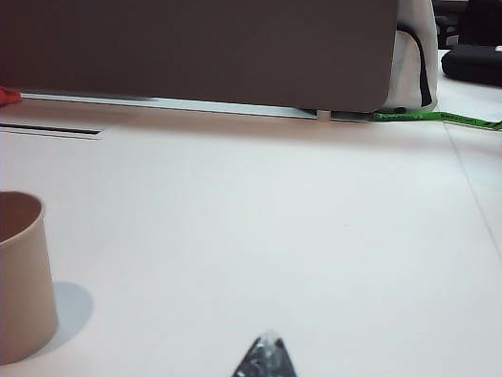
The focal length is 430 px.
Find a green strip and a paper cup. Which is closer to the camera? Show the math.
Green strip: pixel (409, 116), depth ≈ 73.8 cm
Paper cup: pixel (29, 317), depth ≈ 27.8 cm
Depths: 27.8 < 73.8
Closer to the camera: paper cup
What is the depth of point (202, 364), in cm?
28.5
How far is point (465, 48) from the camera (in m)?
1.114
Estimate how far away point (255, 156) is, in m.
0.586
